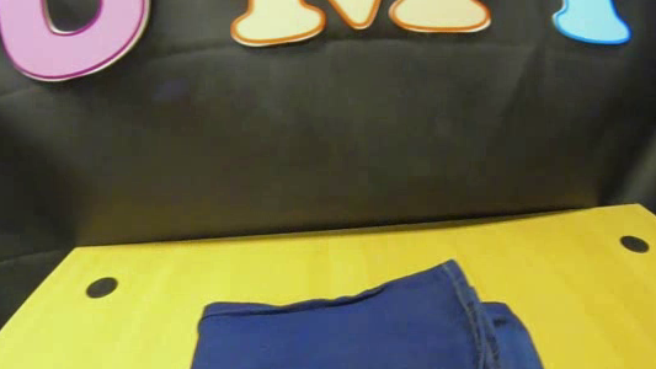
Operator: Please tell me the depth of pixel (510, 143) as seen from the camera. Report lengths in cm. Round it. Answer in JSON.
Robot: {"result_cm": 51}
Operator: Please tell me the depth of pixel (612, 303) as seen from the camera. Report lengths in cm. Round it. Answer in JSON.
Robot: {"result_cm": 37}
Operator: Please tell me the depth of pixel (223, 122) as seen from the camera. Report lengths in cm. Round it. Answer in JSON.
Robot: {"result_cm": 47}
